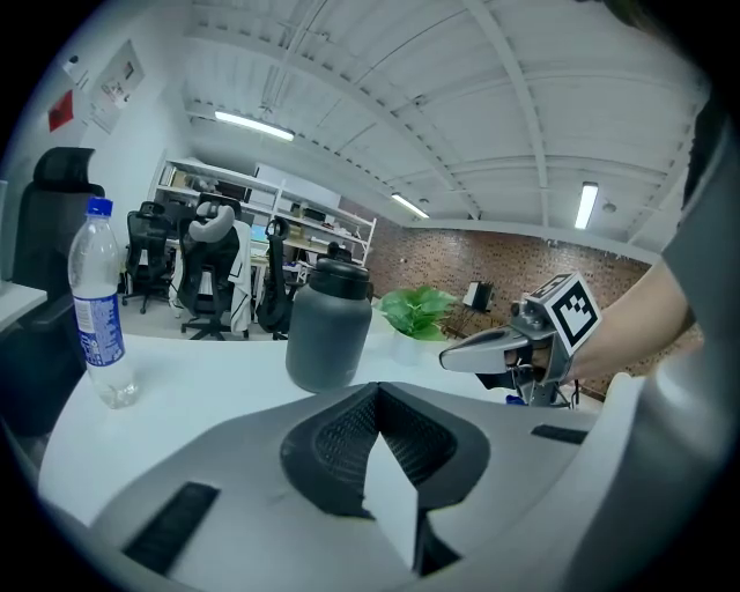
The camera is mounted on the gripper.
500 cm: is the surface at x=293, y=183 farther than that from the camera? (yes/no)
no
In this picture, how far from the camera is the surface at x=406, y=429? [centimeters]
I'd say 8 cm.
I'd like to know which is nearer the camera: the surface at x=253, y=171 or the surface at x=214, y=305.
The surface at x=214, y=305 is nearer the lens.
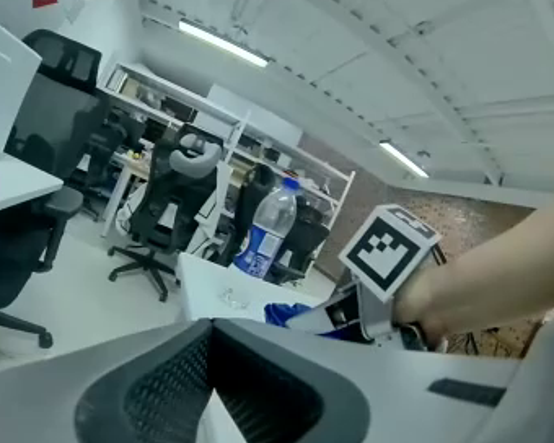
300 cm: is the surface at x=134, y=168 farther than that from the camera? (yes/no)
no
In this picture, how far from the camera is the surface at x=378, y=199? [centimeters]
I'd say 541 cm.
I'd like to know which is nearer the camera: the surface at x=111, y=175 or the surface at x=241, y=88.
The surface at x=111, y=175 is nearer the lens.
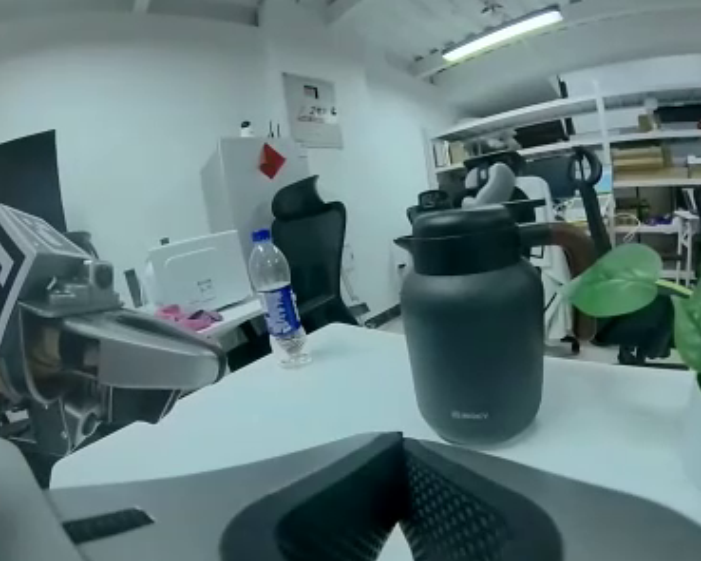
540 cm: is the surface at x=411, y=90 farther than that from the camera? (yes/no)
no
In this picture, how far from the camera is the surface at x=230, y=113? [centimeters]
I'd say 191 cm.
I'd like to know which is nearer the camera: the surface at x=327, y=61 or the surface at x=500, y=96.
The surface at x=327, y=61 is nearer the lens.
